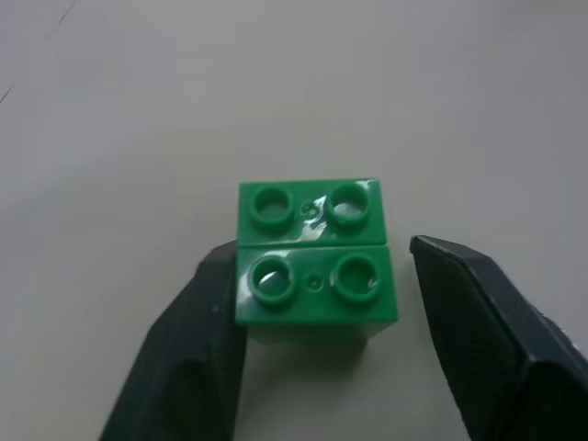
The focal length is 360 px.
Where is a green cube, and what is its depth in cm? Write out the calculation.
Location: (315, 260)
Endpoints: (237, 259), (390, 259)
Apparent size = 390 - 237 = 153 px
True size ≈ 3.2 cm
Depth = focal length * true size / apparent size = 360 * 3.2 / 153 = 7.5 cm
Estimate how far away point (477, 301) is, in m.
0.067
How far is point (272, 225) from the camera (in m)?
0.079
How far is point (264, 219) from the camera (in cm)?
7.9
